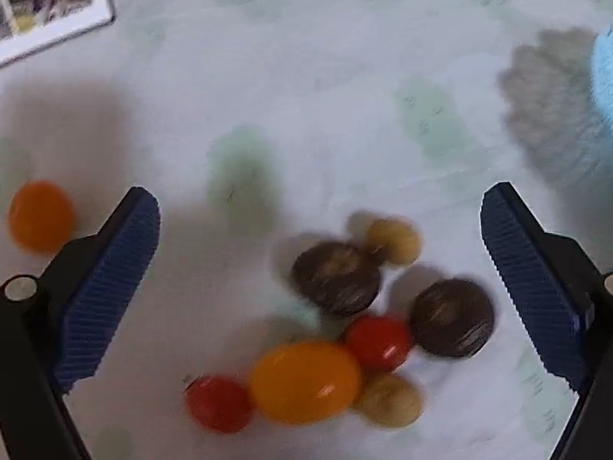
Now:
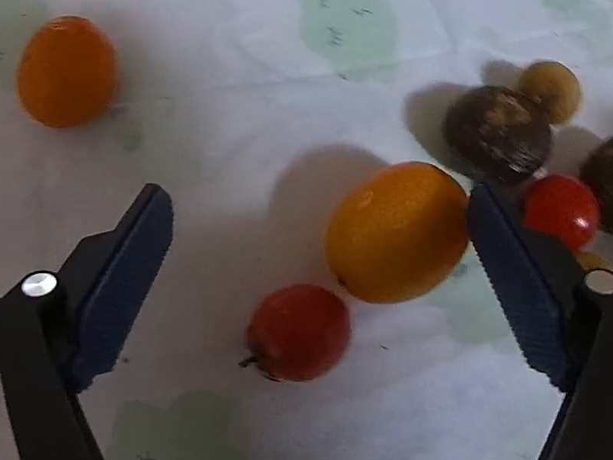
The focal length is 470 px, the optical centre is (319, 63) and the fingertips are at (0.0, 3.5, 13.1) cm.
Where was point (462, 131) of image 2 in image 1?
[299, 280]
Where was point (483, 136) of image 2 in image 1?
[312, 284]
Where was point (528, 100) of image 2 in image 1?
[366, 252]
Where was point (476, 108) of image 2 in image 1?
[315, 261]
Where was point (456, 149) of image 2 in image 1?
[300, 291]
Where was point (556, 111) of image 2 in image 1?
[392, 260]
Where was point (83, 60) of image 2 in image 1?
[53, 212]
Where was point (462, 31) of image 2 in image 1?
[337, 185]
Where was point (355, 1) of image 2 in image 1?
[251, 162]
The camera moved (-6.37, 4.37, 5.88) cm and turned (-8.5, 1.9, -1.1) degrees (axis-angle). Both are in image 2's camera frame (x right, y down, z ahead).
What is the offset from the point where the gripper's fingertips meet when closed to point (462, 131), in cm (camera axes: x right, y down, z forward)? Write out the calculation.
In image 1: (299, 280)
Lens distortion: large, but it mostly cancels out here
With the camera's turn undone = (299, 280) rotated by (8.5, -1.9, 1.1) degrees = (282, 200)
Parallax in x = 282 − 462 = -180 px
Pixels from centre = 282 − 319 = -37 px
Depth = (focal length × move right − pixels from centre × move ahead) ÷ parallax = (470 × (-6.37) − (-37) × 5.88) ÷ (-180) = (-2993.9 − (-217.56)) ÷ (-180) = -2776.34 ÷ (-180) = 15.4 cm
Right of the camera ≈ 4.9 cm
Down from the camera ≈ 2.3 cm
From the fingertips = (right, down, depth) − fingertips = (4.9, 2.3, 15.4) − (0.0, 3.5, 13.1) = (4.9, -1.2, 2.3) cm
Between the fingers? no
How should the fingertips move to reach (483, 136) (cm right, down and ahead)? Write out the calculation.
In image 1: (312, 284)
Lens distortion: large, but it mostly cancels out here
With the camera's turn undone = (312, 284) rotated by (8.5, -1.9, 1.1) degrees = (294, 204)
Parallax in x = 294 − 483 = -189 px
Pixels from centre = 294 − 319 = -25 px
Depth = (focal length × move right − pixels from centre × move ahead) ÷ parallax = (470 × (-6.37) − (-25) × 5.88) ÷ (-189) = (-2993.9 − (-147)) ÷ (-189) = -2846.9 ÷ (-189) = 15.1 cm
Right of the camera ≈ 5.5 cm
Down from the camera ≈ 2.4 cm
From the fingertips = (right, down, depth) − fingertips = (5.5, 2.4, 15.1) − (0.0, 3.5, 13.1) = (5.5, -1.1, 2.0) cm
Between the fingers? no
